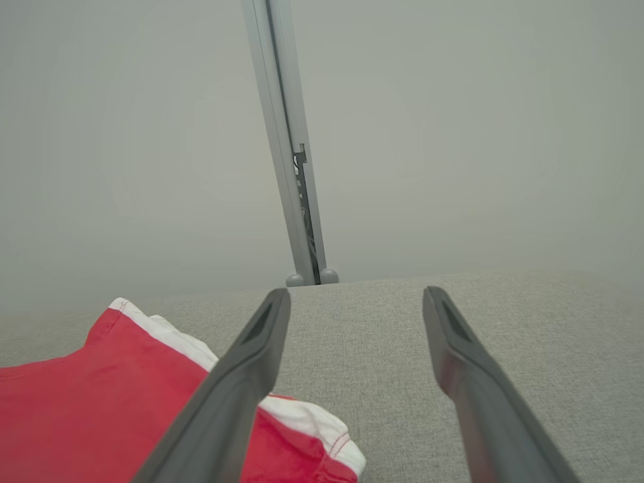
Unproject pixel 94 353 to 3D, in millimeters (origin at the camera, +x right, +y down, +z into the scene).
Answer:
(-189, 93, 280)

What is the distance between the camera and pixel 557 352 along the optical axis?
242mm

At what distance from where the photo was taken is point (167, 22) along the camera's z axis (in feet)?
1.872

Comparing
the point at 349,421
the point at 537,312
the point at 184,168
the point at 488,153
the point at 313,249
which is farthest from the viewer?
the point at 313,249

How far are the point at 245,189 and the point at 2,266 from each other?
582 mm

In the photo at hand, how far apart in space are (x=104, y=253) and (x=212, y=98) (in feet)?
1.317

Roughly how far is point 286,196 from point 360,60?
0.889ft

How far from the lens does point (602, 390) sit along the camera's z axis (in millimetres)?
202

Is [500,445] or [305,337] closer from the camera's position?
[500,445]

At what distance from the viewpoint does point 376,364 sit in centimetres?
25.4

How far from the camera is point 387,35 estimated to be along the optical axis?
1.822 ft

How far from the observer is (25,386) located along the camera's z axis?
25.5cm

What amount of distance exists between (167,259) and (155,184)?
0.518 feet

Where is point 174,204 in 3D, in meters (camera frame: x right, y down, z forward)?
(-0.290, -0.070, 0.683)

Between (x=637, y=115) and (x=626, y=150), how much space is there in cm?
6.3

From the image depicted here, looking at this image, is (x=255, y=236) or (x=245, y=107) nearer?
(x=245, y=107)

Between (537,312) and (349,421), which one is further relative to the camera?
(537,312)

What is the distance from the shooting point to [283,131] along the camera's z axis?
0.625 meters

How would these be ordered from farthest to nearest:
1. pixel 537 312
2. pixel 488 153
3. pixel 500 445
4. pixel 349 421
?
pixel 488 153 > pixel 537 312 > pixel 349 421 > pixel 500 445

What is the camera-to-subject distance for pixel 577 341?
0.826ft

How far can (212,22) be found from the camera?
0.566 m

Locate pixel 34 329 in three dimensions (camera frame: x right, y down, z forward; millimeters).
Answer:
(-331, 102, 392)

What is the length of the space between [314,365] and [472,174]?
1.703 ft
